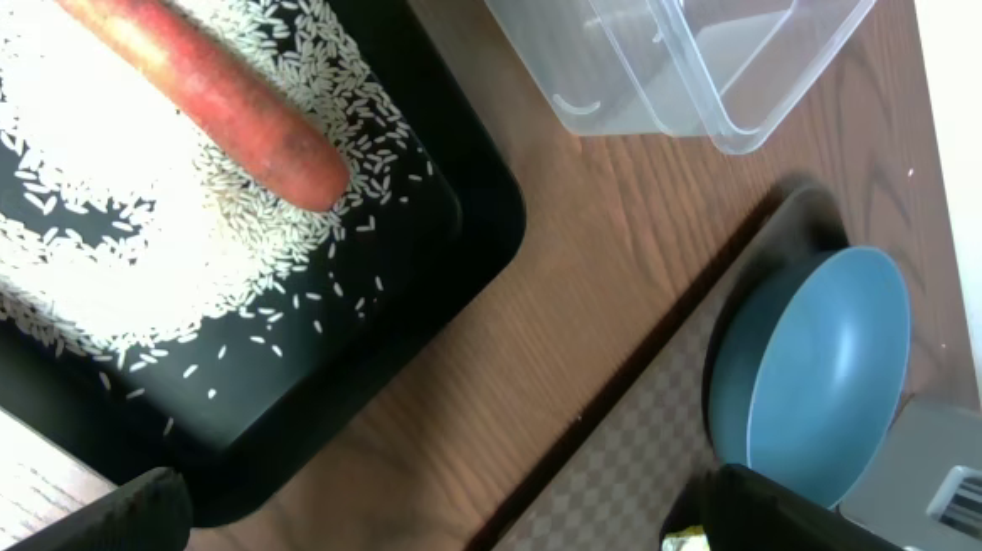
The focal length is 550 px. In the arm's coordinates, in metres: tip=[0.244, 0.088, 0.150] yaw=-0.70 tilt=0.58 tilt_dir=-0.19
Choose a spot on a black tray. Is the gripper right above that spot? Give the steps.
Black tray: pixel (236, 451)
Spot straight below the gripper: (261, 320)
Offset right in the image: about -0.014 m
Offset up in the image: about -0.055 m
Image right, in the arm's axes = (cos(yaw), sin(yaw)) = (cos(-0.70), sin(-0.70)) = (0.765, -0.644)
Image up, in the arm's axes = (-sin(yaw), cos(yaw)) = (0.644, 0.765)
Move = offset right * image right + offset up * image up = -0.014 * (0.765, -0.644) + (-0.055) * (0.644, 0.765) = (-0.046, -0.033) m
Target = tip + move = (0.244, 0.088) + (-0.046, -0.033) = (0.198, 0.055) m
Length of the move = sqrt((-0.046)^2 + (-0.033)^2) = 0.057 m
Lined up (within 0.02 m)? 0.057 >= 0.02, so no
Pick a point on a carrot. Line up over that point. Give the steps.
Carrot: pixel (259, 128)
Spot straight below the gripper: (261, 320)
Offset right in the image: about -0.003 m
Offset up in the image: about 0.075 m
Image right, in the arm's axes = (cos(yaw), sin(yaw)) = (cos(-0.70), sin(-0.70)) = (0.765, -0.644)
Image up, in the arm's axes = (-sin(yaw), cos(yaw)) = (0.644, 0.765)
Move = offset right * image right + offset up * image up = -0.003 * (0.765, -0.644) + 0.075 * (0.644, 0.765) = (0.046, 0.059) m
Target = tip + move = (0.244, 0.088) + (0.046, 0.059) = (0.290, 0.147) m
Length of the move = sqrt(0.046^2 + 0.059^2) = 0.075 m
Already lined up (within 0.02 m)? 0.075 >= 0.02, so no
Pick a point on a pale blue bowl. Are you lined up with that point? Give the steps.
Pale blue bowl: pixel (811, 355)
Spot straight below the gripper: (261, 320)
Offset right in the image: about 0.414 m
Offset up in the image: about -0.067 m
Image right, in the arm's axes = (cos(yaw), sin(yaw)) = (cos(-0.70), sin(-0.70)) = (0.765, -0.644)
Image up, in the arm's axes = (-sin(yaw), cos(yaw)) = (0.644, 0.765)
Move = offset right * image right + offset up * image up = 0.414 * (0.765, -0.644) + (-0.067) * (0.644, 0.765) = (0.274, -0.318) m
Target = tip + move = (0.244, 0.088) + (0.274, -0.318) = (0.518, -0.230) m
Length of the move = sqrt(0.274^2 + (-0.318)^2) = 0.420 m
Lined up (within 0.02 m)? 0.420 >= 0.02, so no
